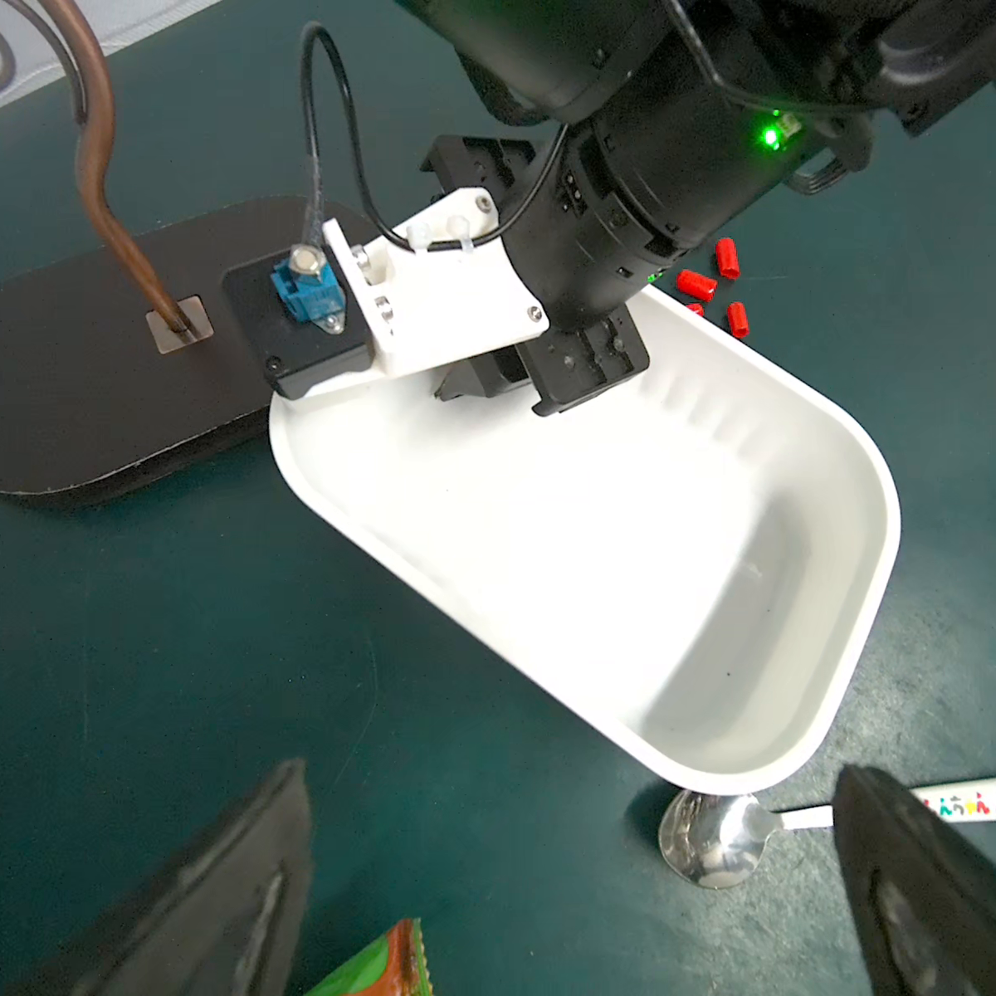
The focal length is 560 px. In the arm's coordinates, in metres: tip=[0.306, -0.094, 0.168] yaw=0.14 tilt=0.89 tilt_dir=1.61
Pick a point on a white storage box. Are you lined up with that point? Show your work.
White storage box: pixel (657, 541)
Going straight down, the gripper lands at: (538, 770)
Gap right in the picture ≈ 0.057 m
Gap up in the picture ≈ 0.096 m
Picture right, in the arm's axes = (cos(yaw), sin(yaw)) = (cos(0.14), sin(0.14)) = (0.990, 0.140)
Picture up, in the arm's axes = (-sin(yaw), cos(yaw)) = (-0.140, 0.990)
Move = gap right · picture right + gap up · picture up = 0.057 · (0.990, 0.140) + 0.096 · (-0.140, 0.990) = (0.043, 0.103) m
Target = tip + move = (0.306, -0.094) + (0.043, 0.103) = (0.349, 0.009) m
Distance to move = √(0.043² + 0.103²) = 0.112 m
Lined up (within 0.02 m)? 0.112 ≥ 0.02, so no
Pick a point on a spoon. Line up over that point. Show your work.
Spoon: pixel (718, 832)
Going straight down, the gripper lands at: (538, 770)
Gap right in the picture ≈ 0.070 m
Gap up in the picture ≈ -0.020 m
Picture right, in the arm's axes = (cos(yaw), sin(yaw)) = (cos(0.14), sin(0.14)) = (0.990, 0.140)
Picture up, in the arm's axes = (-sin(yaw), cos(yaw)) = (-0.140, 0.990)
Move = gap right · picture right + gap up · picture up = 0.070 · (0.990, 0.140) + (-0.020) · (-0.140, 0.990) = (0.072, -0.010) m
Target = tip + move = (0.306, -0.094) + (0.072, -0.010) = (0.378, -0.104) m
Distance to move = √(0.072² + (-0.010)²) = 0.073 m
Lined up to begin with (within 0.02 m)? 0.073 ≥ 0.02, so no
